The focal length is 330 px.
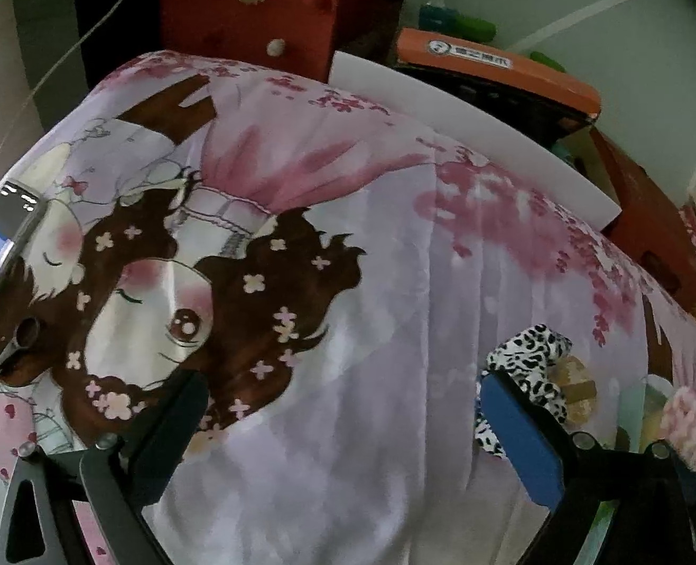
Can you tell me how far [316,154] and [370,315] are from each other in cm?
14.3

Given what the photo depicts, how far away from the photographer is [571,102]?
24.8 cm

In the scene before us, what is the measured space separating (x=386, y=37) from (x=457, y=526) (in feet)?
2.09

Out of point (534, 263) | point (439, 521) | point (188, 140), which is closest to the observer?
point (439, 521)

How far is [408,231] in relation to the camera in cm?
23.3

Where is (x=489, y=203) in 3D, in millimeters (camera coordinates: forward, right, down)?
(276, 131, -74)

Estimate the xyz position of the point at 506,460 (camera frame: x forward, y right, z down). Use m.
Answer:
(0.165, 0.100, 0.112)

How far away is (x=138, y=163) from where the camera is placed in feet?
0.65

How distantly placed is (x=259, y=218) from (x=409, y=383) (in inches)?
5.54

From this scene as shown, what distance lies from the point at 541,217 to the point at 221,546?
0.38m

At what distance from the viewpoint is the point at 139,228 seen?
0.586 ft

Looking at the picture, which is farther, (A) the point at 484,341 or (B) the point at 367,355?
(A) the point at 484,341

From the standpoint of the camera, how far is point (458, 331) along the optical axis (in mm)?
203

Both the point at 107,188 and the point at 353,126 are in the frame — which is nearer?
the point at 107,188

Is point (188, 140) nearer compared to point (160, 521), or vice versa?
point (160, 521)

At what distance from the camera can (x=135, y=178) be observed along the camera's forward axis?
19.2 cm

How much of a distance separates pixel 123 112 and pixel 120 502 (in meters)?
0.31

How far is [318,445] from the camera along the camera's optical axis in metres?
0.15

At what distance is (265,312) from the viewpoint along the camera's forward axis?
17.8 centimetres

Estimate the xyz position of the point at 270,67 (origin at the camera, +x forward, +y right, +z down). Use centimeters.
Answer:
(35.0, -10.0, -28.2)

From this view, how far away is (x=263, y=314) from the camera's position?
17.7cm

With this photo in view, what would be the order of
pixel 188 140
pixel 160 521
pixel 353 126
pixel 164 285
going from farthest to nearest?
1. pixel 353 126
2. pixel 188 140
3. pixel 164 285
4. pixel 160 521

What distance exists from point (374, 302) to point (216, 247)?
0.10 m
